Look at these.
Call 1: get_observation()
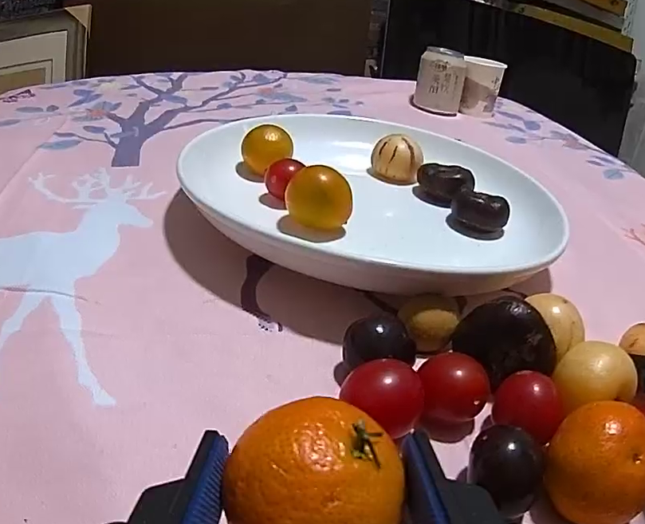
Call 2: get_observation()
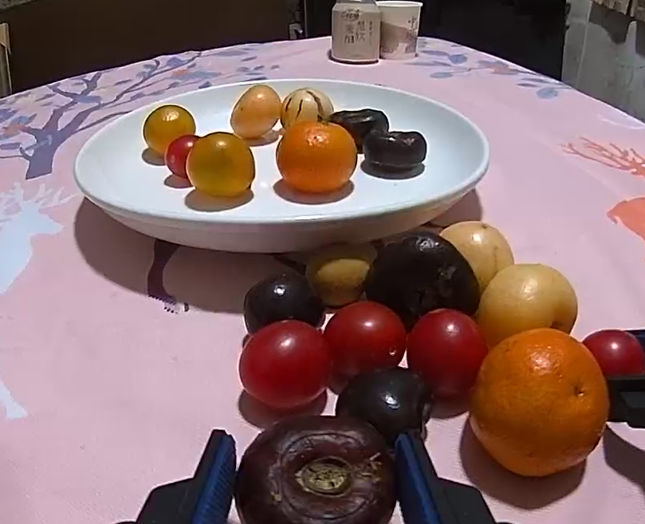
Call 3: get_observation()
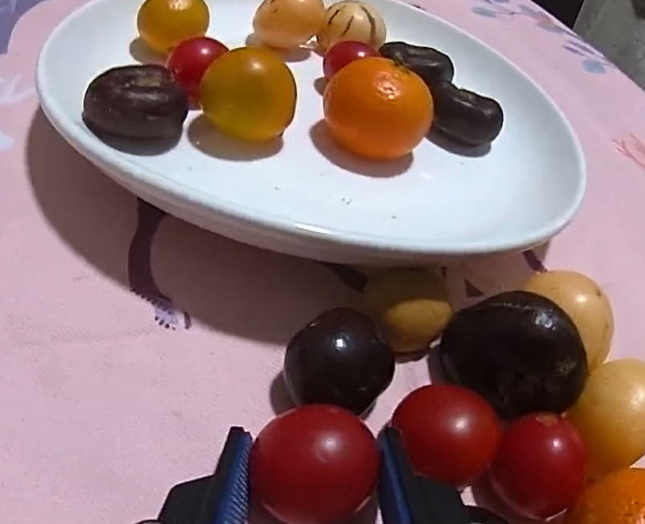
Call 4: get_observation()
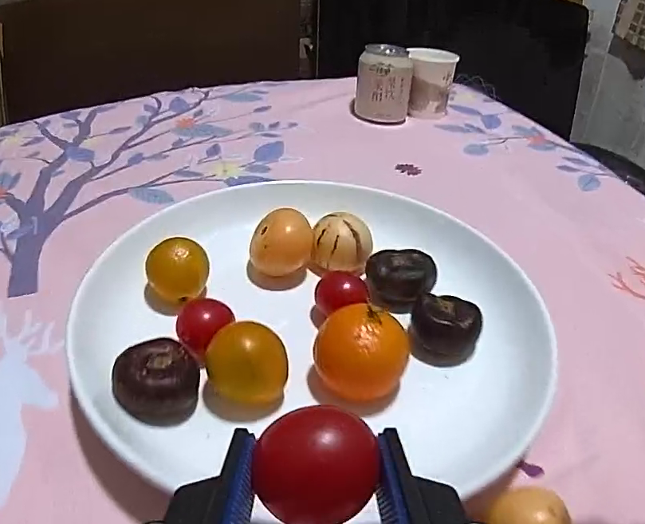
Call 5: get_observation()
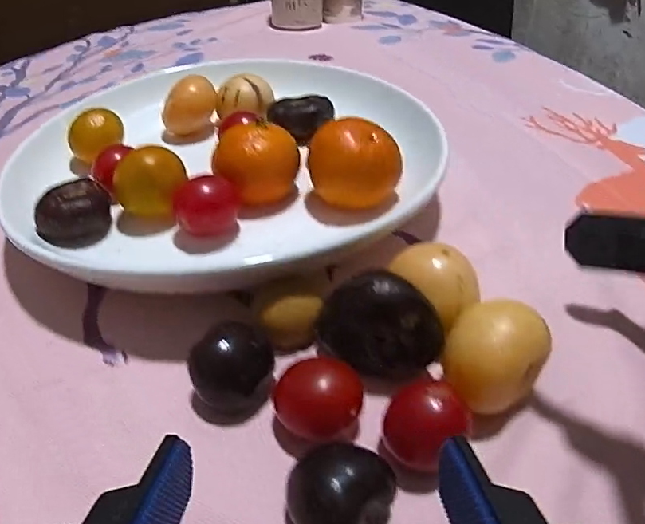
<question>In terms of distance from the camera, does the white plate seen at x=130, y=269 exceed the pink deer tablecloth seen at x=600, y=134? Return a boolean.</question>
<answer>false</answer>
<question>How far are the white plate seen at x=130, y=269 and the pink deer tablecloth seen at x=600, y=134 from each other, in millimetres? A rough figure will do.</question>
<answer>397</answer>
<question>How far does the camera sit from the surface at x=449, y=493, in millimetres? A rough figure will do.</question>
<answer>102</answer>
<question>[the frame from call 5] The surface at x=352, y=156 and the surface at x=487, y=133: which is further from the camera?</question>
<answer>surface at x=487, y=133</answer>
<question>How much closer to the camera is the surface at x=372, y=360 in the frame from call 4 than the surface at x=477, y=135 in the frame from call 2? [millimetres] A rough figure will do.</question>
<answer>80</answer>
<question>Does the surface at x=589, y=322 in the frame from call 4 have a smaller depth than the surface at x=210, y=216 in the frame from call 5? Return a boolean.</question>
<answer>false</answer>
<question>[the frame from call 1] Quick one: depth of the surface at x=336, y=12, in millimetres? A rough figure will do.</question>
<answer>1341</answer>
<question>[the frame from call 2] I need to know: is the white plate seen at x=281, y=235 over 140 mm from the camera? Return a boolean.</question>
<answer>true</answer>
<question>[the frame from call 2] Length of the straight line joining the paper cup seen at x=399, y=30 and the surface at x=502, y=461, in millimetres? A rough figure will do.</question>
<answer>631</answer>
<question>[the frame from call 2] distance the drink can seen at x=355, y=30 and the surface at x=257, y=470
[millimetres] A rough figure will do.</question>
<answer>612</answer>
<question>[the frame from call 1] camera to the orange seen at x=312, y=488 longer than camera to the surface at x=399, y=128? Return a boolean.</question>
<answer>false</answer>
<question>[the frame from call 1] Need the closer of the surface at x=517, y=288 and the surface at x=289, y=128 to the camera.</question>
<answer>surface at x=517, y=288</answer>
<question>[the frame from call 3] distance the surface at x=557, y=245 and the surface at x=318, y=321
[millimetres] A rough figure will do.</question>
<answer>148</answer>
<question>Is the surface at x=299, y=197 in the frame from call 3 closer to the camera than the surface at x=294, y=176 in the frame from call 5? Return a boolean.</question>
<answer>true</answer>
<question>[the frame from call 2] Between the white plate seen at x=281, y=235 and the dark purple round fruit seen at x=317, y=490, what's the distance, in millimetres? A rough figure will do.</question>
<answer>119</answer>
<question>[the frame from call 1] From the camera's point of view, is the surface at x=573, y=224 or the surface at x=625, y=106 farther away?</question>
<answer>surface at x=625, y=106</answer>
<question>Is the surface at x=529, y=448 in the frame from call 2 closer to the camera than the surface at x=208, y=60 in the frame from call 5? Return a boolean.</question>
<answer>true</answer>
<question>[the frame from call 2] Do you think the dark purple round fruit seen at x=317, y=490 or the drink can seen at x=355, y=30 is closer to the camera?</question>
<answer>dark purple round fruit</answer>
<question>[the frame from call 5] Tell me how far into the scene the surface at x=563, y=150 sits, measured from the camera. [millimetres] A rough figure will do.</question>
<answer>345</answer>
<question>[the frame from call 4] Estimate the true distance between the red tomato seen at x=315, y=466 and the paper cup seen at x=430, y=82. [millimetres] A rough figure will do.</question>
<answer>564</answer>
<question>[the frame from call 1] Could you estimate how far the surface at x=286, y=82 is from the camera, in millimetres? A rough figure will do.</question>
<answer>679</answer>
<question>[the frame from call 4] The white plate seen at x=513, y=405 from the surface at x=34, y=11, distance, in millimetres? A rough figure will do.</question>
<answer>1377</answer>
